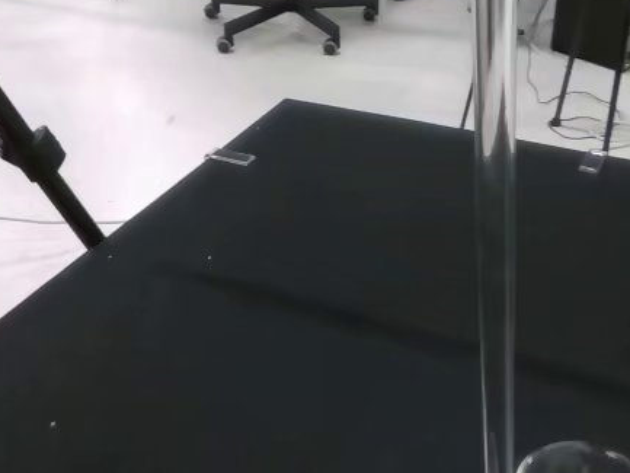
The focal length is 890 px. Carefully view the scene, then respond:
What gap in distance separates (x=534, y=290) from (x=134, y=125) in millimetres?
2225

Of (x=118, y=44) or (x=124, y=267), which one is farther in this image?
(x=118, y=44)

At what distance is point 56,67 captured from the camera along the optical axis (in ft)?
10.319

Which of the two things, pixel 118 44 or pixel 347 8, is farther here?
pixel 347 8

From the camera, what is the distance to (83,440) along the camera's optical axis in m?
0.564

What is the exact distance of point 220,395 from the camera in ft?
1.939

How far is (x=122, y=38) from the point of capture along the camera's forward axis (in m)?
3.367

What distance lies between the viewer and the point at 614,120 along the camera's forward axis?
2.643 m

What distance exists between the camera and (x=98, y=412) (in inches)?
22.97

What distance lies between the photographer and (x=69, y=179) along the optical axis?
2467 mm

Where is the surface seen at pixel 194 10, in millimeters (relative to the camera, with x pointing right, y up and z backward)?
(-483, 909, -3608)

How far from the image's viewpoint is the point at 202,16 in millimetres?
3538

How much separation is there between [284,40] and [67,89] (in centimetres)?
81.0

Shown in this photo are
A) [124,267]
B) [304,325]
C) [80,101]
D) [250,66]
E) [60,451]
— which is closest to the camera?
[60,451]

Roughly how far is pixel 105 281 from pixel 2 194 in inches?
71.53

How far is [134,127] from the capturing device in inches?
107.72

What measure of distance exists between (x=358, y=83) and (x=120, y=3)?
1.280 m

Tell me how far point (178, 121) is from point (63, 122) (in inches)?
13.69

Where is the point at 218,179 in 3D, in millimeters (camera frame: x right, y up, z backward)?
(-90, 54, -842)

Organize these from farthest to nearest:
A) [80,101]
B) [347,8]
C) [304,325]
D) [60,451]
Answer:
1. [347,8]
2. [80,101]
3. [304,325]
4. [60,451]

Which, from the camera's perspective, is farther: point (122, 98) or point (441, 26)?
point (441, 26)

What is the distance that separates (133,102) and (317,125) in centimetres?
206.4

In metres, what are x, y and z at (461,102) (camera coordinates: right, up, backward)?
(0.468, 0.428, -2.804)
